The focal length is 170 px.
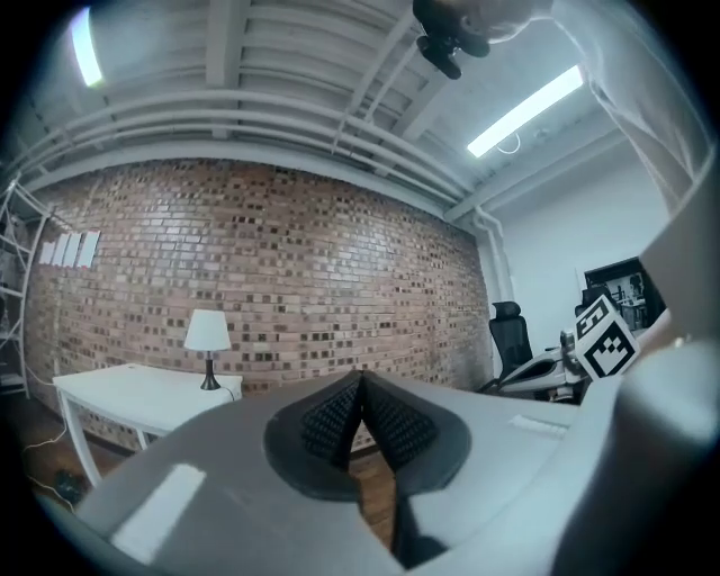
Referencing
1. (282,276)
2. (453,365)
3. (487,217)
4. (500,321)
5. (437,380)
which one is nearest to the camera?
(282,276)

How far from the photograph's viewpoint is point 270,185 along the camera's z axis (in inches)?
45.54

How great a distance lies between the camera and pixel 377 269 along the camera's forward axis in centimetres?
143.6

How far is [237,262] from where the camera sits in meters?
0.96

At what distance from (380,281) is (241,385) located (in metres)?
1.26

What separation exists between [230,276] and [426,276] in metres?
1.72

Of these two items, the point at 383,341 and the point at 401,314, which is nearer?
the point at 383,341

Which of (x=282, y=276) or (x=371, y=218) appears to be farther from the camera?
(x=371, y=218)

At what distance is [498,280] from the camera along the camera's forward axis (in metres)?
1.97

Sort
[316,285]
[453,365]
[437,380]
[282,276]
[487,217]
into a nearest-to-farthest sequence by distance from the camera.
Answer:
1. [282,276]
2. [316,285]
3. [437,380]
4. [453,365]
5. [487,217]

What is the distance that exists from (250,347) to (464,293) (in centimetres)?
229.9

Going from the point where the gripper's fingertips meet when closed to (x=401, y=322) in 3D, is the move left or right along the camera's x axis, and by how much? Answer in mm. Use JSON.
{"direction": "right", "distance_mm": 342}

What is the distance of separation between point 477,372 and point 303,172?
9.966 feet

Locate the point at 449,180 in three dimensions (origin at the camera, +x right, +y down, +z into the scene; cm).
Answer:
(109.4, -131.7, 174.5)

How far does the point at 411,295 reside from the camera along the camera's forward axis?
1.55 meters

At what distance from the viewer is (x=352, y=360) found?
3.821ft

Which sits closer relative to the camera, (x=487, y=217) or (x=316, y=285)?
(x=316, y=285)

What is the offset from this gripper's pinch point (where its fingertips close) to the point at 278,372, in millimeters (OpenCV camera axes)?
(-523, 486, 819)

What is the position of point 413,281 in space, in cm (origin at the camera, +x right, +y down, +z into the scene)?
(51.2, -4.9, 160.1)

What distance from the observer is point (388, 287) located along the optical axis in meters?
1.45

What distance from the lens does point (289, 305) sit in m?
1.06

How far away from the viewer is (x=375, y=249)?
4.837ft

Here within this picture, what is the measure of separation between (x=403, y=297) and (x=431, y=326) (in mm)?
447

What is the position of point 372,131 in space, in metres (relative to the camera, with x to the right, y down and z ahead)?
(0.101, -1.301, 1.109)

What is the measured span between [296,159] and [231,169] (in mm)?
591

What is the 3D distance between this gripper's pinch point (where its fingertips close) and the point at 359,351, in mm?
1175

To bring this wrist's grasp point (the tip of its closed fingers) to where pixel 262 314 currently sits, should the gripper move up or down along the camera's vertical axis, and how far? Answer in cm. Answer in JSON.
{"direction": "down", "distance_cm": 12.0}
